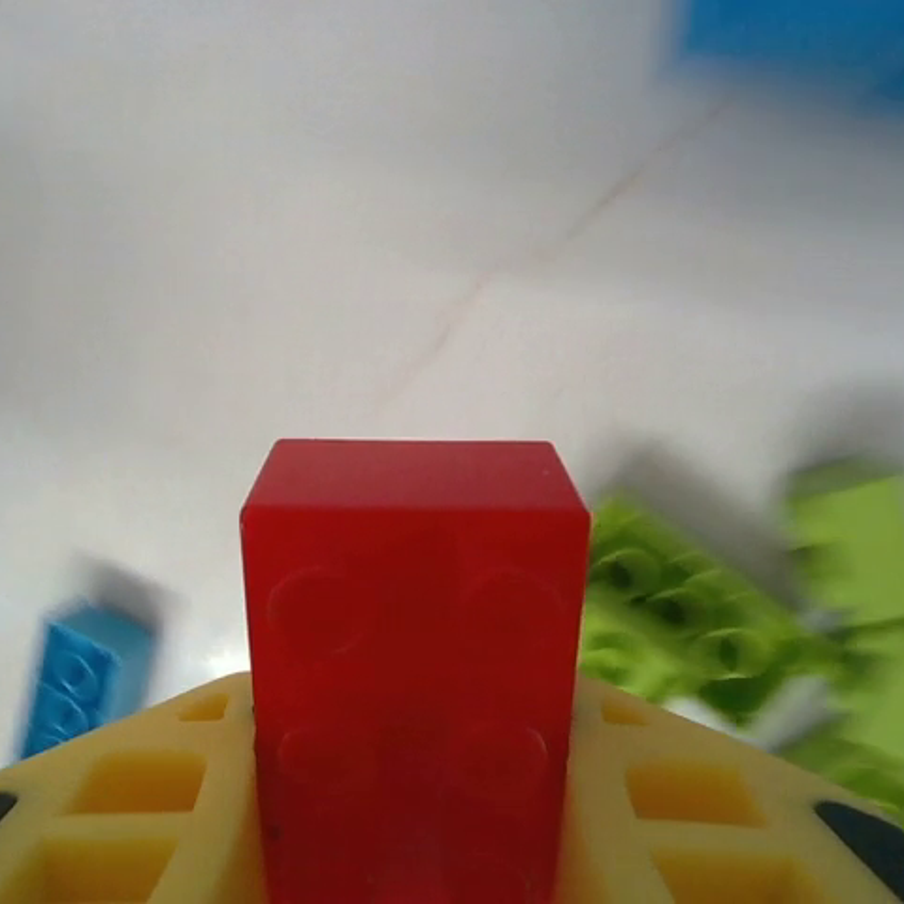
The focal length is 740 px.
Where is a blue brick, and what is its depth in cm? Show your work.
Location: (96, 658)
Edge pixels: (37, 677), (144, 700)
Size in the image = sqrt((144 - 37)^2 + (700 - 677)^2) = 109 px
Real size: about 3.6 cm
Depth = focal length * real size / size in the image = 740 * 3.6 / 109 = 24.4 cm
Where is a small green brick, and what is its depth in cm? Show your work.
Location: (867, 556)
Edge pixels: (843, 463), (883, 620)
Size in the image = sqrt((883 - 843)^2 + (620 - 463)^2) = 162 px
Real size: about 3.9 cm
Depth = focal length * real size / size in the image = 740 * 3.9 / 162 = 17.8 cm
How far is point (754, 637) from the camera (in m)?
0.182
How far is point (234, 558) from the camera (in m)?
0.246
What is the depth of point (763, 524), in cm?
19.9
